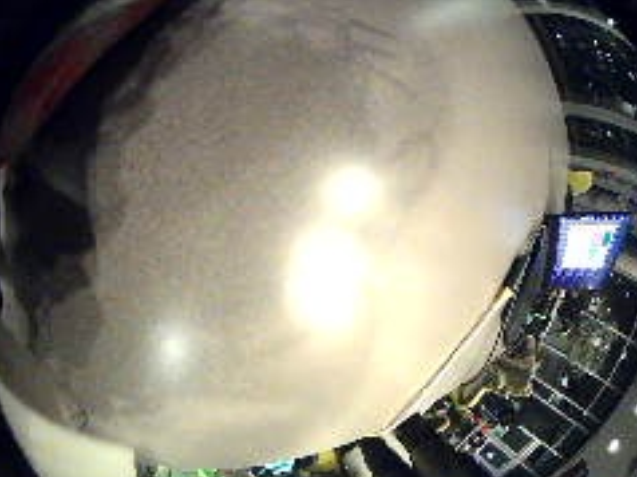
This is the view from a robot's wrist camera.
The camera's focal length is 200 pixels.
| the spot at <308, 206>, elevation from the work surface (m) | 0.000 |
